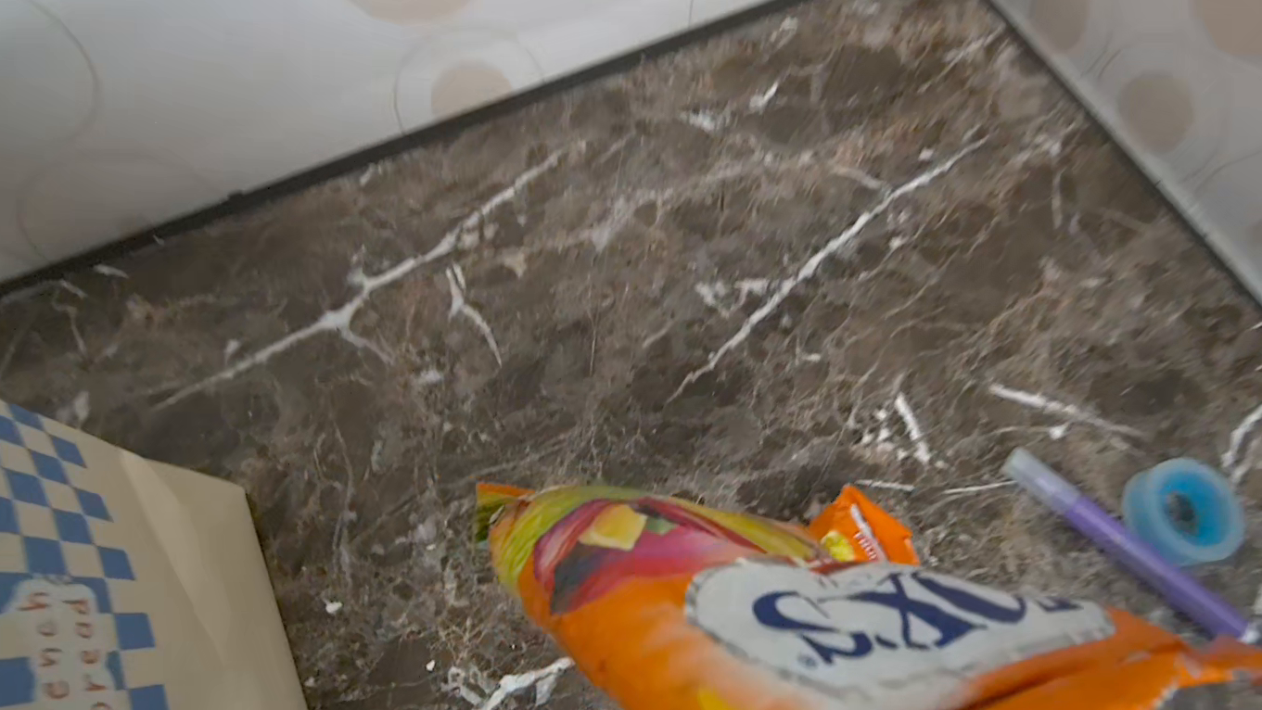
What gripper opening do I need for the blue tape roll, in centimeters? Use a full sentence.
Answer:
Measured across, the blue tape roll comes to 5.4 cm.
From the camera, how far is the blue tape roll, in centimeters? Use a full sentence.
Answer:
The depth at the blue tape roll is 31.9 cm.
